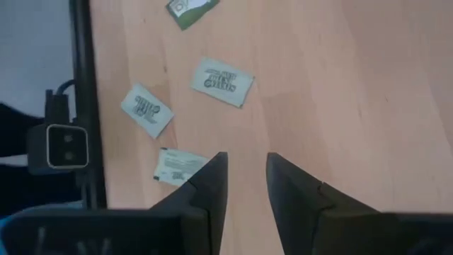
1. need to line the fingers up with the packets, which way, left or right?
left
2. How far ahead, along the approach direction, is the packets from the gripper fingers in centimeters?
14.3
3. Measure how far the packets sits above or below the gripper's centerline in the wrist view. In centimeters, please.
1.7 up
